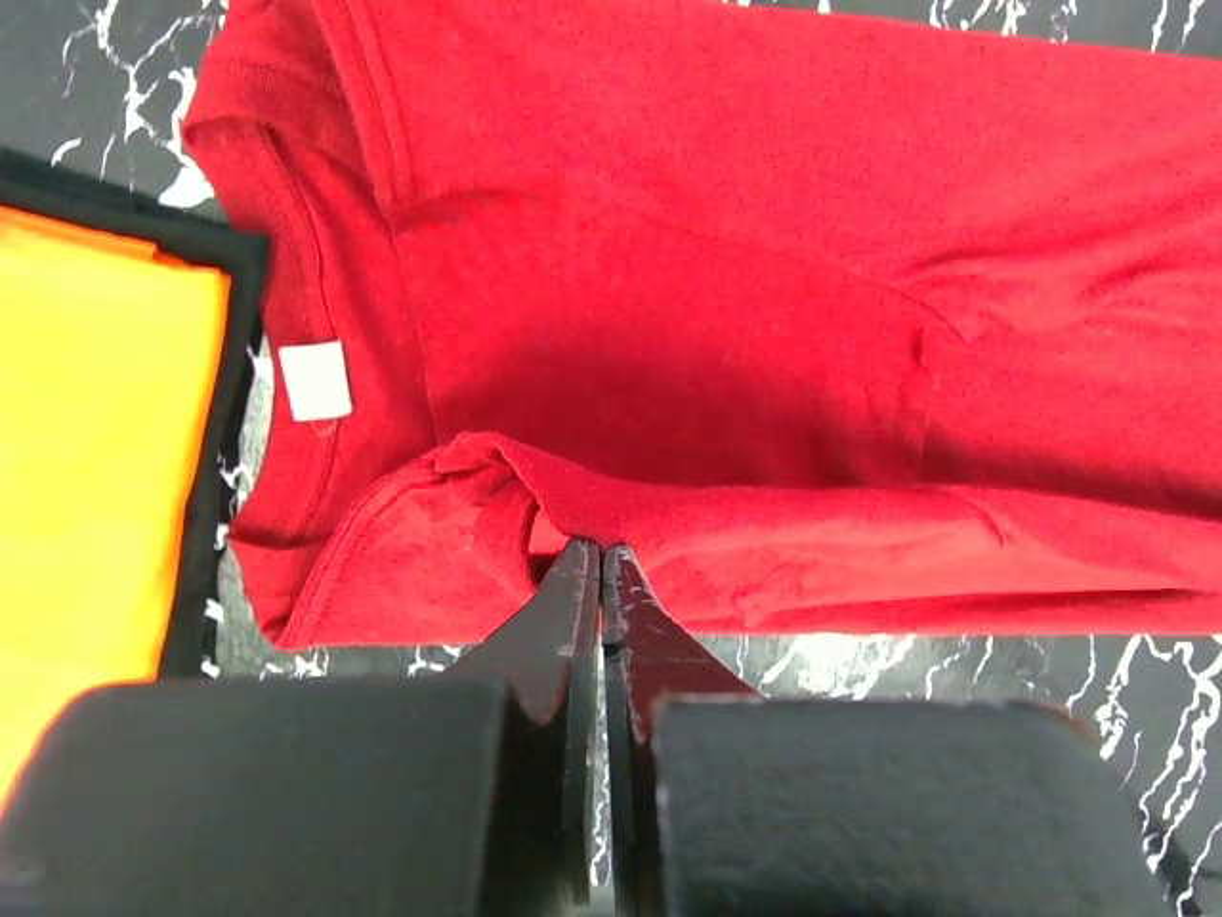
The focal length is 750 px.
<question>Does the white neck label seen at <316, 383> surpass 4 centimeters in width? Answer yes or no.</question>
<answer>no</answer>
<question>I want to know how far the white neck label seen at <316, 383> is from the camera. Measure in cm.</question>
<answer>The white neck label seen at <316, 383> has a depth from the camera of 26.3 centimeters.</answer>
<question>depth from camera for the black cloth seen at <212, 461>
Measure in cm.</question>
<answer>The camera sees the black cloth seen at <212, 461> at a depth of 26.1 centimeters.</answer>
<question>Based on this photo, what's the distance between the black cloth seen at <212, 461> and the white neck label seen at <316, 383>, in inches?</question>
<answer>The vector from the black cloth seen at <212, 461> to the white neck label seen at <316, 383> has a length of 1.8 inches.</answer>
